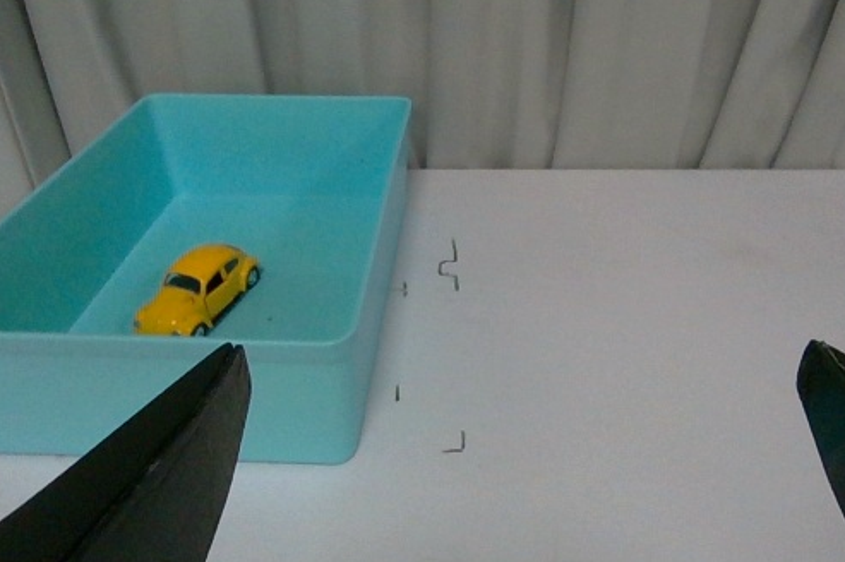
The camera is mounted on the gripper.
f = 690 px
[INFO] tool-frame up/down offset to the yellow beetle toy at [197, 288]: 20.0 cm down
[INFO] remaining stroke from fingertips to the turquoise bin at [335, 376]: 17.1 cm
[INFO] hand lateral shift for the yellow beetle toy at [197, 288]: 17.4 cm to the left
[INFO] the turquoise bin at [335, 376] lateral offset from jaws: 6.6 cm to the left
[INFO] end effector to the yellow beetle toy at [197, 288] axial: 28.1 cm
